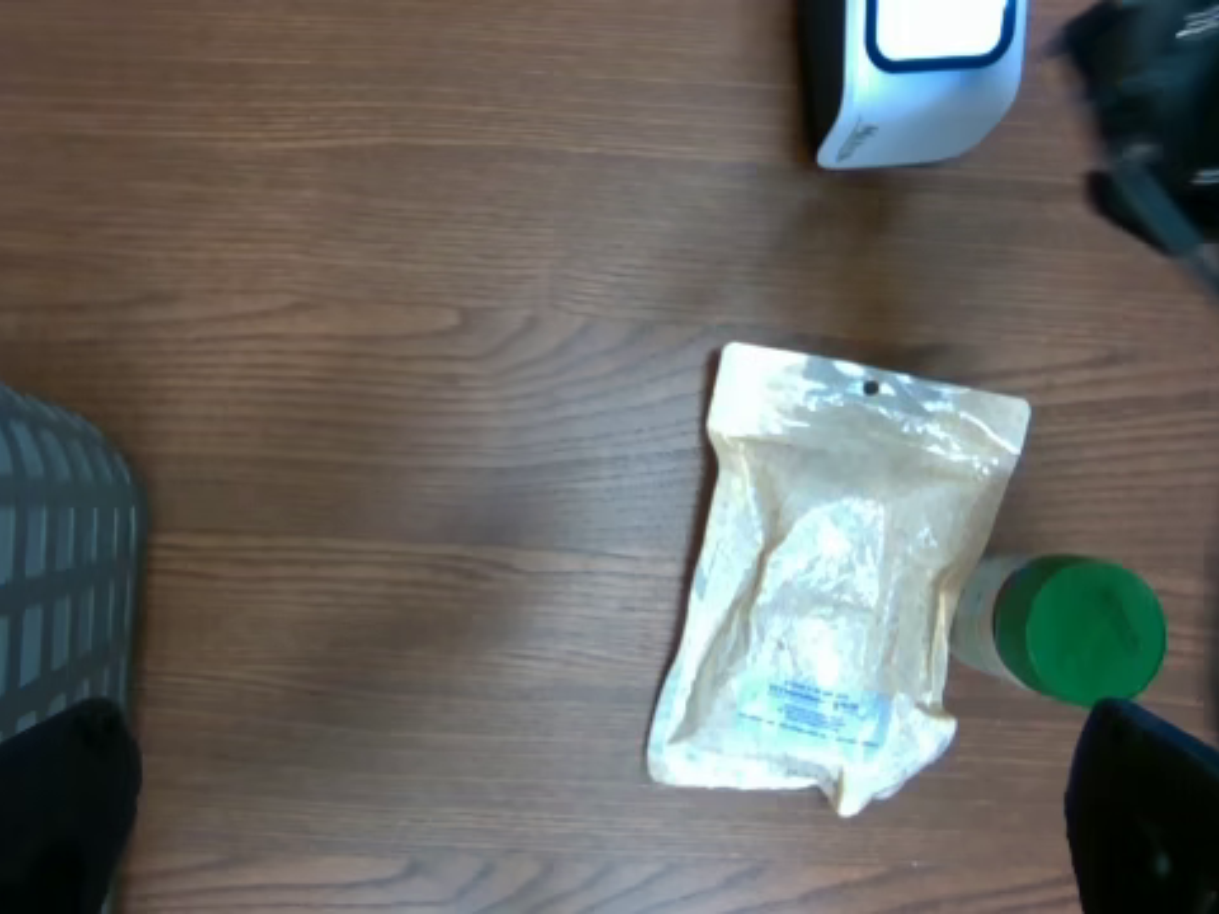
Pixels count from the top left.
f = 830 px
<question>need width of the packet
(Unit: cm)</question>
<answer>~13.1 centimetres</answer>
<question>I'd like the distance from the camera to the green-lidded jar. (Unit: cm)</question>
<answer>~36.0 centimetres</answer>
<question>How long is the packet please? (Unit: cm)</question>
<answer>~21.5 centimetres</answer>
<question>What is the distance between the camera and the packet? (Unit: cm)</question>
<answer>~41.9 centimetres</answer>
